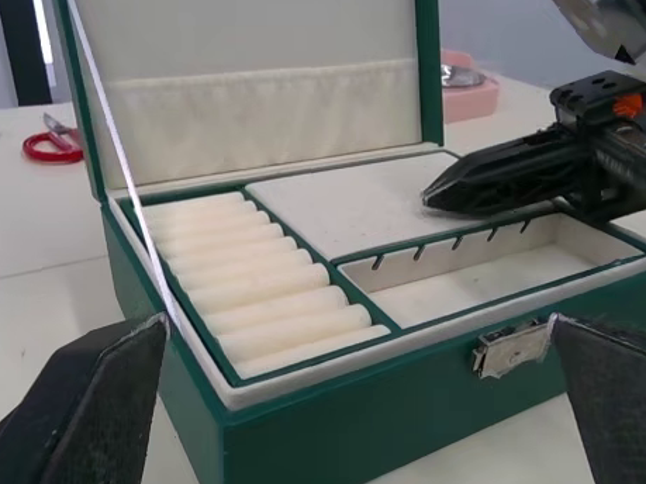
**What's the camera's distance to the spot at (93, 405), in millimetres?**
67

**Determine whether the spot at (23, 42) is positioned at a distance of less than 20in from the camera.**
Nope.

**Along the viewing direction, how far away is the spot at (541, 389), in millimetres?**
237

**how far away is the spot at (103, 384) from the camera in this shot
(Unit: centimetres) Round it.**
7

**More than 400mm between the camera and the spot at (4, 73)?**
Yep.

